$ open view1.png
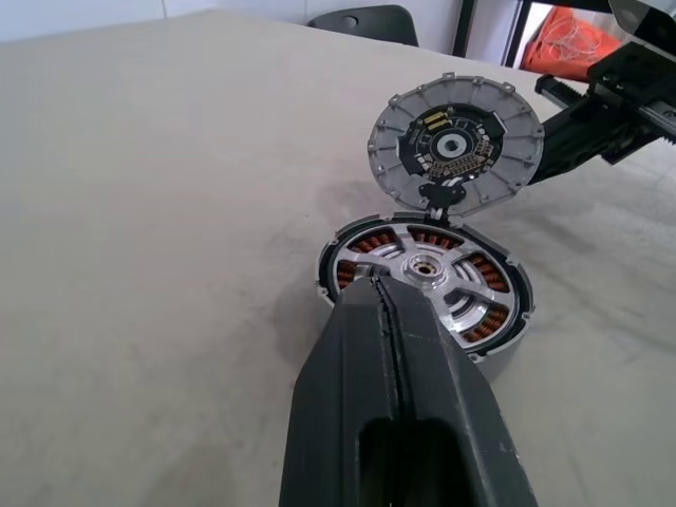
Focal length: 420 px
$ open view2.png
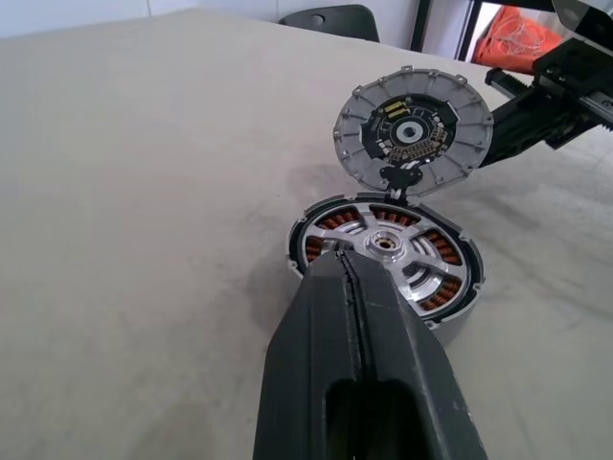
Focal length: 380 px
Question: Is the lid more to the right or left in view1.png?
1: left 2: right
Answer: 2

